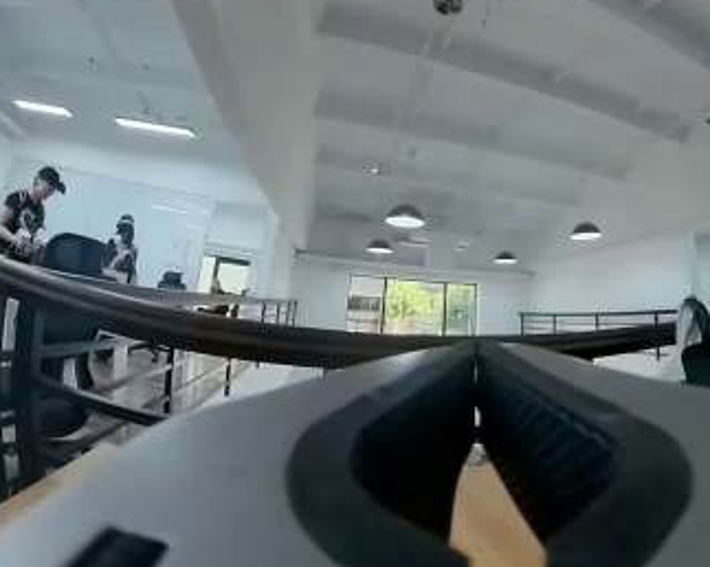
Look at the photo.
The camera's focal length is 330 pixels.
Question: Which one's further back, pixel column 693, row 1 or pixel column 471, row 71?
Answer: Pixel column 471, row 71 is deeper.

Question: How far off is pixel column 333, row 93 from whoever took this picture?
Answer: 4.13 m, roughly.

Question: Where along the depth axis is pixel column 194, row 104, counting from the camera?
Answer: I'd say 4.48 m.

